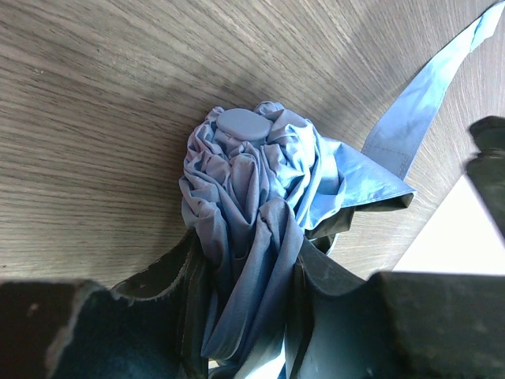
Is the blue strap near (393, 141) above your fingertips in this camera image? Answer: Yes.
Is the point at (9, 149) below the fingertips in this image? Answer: No.
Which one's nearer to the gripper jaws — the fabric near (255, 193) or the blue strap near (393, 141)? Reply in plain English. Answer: Between the fabric near (255, 193) and the blue strap near (393, 141), my fingertips are closest to the fabric.
